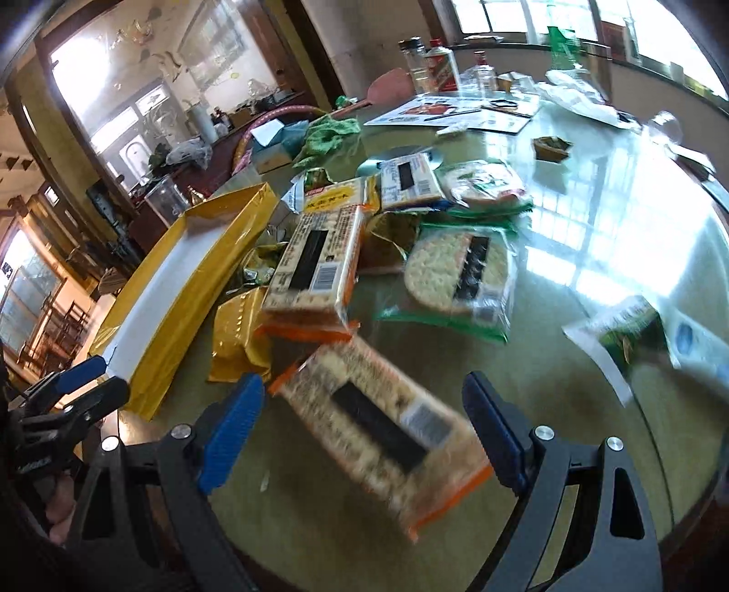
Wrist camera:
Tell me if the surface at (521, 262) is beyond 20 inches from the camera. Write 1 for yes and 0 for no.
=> 0
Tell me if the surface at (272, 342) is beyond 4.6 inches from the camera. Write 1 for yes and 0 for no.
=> 1
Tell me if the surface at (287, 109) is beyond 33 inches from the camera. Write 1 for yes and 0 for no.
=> 1
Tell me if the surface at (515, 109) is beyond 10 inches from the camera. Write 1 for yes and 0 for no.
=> 1
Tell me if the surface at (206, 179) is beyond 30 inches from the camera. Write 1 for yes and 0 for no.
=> 1
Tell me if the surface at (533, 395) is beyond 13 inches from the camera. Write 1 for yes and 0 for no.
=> 0
